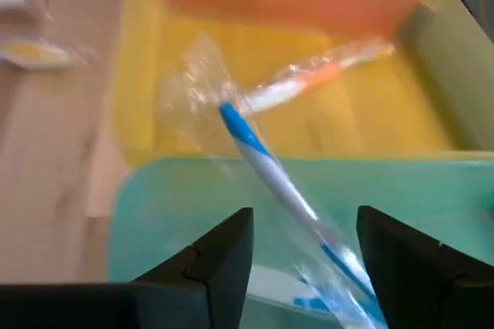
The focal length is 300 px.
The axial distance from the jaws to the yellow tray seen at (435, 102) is 177 millimetres.
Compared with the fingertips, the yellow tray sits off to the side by 128 millimetres to the right.
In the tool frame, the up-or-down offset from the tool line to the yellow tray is 14 millimetres up.
